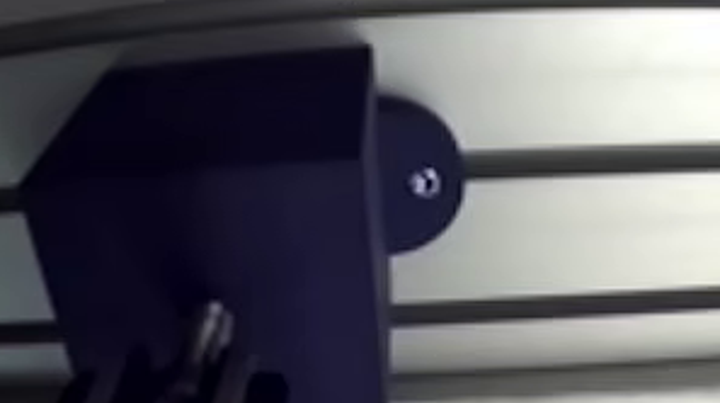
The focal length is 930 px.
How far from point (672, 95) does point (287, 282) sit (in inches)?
4.87

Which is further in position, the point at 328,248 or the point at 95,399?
the point at 328,248

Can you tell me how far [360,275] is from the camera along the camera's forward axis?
0.199 m

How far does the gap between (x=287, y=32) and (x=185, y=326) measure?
0.089m

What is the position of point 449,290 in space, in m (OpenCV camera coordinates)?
(0.027, 0.027, 0.282)

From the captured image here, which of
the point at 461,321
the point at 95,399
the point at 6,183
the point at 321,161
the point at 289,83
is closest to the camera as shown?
the point at 95,399

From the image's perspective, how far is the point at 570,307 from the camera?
288mm

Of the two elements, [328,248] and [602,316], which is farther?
[602,316]

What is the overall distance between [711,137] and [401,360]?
12.0 centimetres

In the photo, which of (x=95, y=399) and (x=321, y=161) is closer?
(x=95, y=399)

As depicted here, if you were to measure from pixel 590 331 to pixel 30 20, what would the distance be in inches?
7.67

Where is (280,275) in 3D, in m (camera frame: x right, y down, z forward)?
(-0.017, 0.016, 0.199)

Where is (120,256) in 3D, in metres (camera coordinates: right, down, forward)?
(-0.052, 0.011, 0.197)

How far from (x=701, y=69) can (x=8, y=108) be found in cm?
19.7

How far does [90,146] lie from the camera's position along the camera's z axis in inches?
8.13

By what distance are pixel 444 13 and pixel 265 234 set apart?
0.278ft

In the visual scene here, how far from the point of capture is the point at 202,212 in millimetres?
192

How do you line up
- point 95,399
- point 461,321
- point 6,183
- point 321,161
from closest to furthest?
point 95,399 < point 321,161 < point 6,183 < point 461,321

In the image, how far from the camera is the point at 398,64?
24.9 cm

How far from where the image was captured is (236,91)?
0.226m

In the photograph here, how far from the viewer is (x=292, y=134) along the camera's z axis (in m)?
0.201

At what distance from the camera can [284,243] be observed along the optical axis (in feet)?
0.642

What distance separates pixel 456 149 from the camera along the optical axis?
25.4 cm
